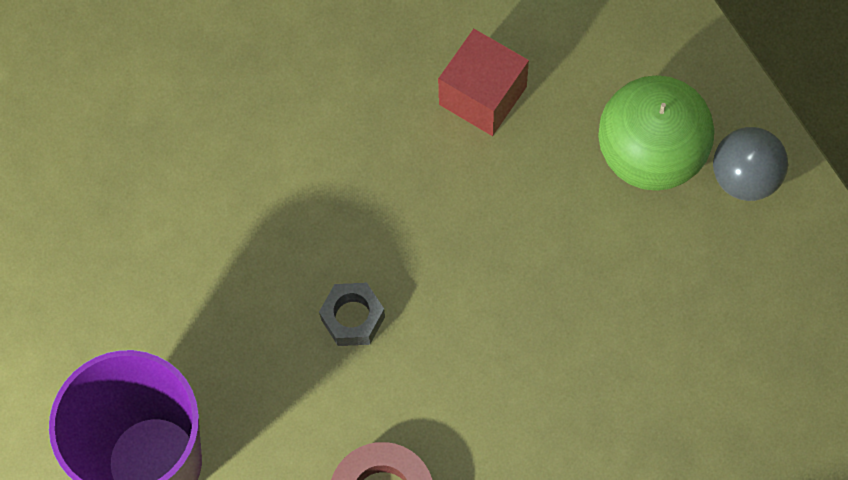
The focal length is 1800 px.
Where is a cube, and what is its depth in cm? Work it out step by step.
Pixel: (483, 82)
Endpoints: (461, 117), (504, 46)
Apparent size = √((504 - 461)² + (117 - 46)²) = 83 px
Real size ≈ 5.0 cm
Distance from the camera = focal length · real size / apparent size = 1800 · 5.0 / 83 = 108.4 cm
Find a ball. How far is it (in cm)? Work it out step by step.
Pixel: (750, 163)
Endpoints: (713, 164), (787, 164)
Apparent size = 787 - 713 = 74 px
Real size ≈ 4.2 cm
Distance from the camera = focal length · real size / apparent size = 1800 · 4.2 / 74 = 102.2 cm
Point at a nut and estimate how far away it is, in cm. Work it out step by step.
Pixel: (347, 296)
Endpoints: (320, 314), (384, 314)
Apparent size = 384 - 320 = 64 px
Real size ≈ 3.6 cm
Distance from the camera = focal length · real size / apparent size = 1800 · 3.6 / 64 = 101.2 cm
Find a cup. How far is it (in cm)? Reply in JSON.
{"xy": [126, 420], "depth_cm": 100.6}
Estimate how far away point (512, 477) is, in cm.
100.6
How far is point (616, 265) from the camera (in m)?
1.046
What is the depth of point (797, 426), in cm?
101.2
